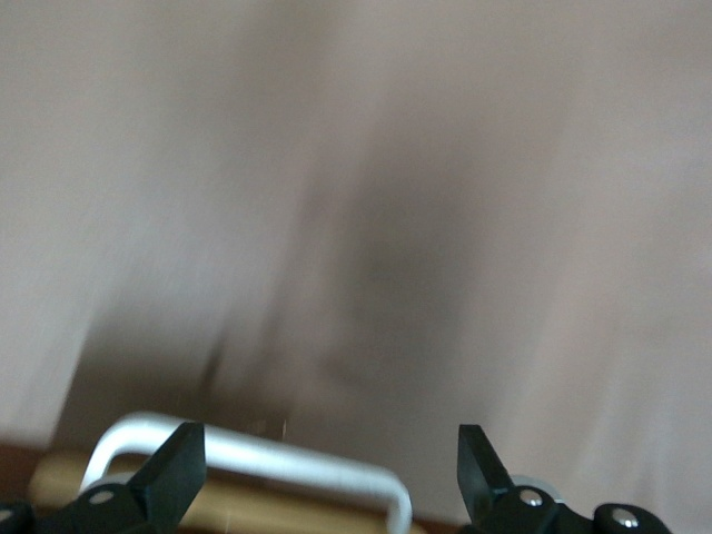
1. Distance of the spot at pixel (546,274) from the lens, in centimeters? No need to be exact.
43
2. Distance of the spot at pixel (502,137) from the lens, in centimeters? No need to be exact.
41
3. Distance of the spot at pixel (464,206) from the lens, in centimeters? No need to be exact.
40
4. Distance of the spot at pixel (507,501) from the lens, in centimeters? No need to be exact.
10
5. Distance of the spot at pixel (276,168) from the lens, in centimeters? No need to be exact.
36
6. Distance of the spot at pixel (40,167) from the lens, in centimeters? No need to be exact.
32
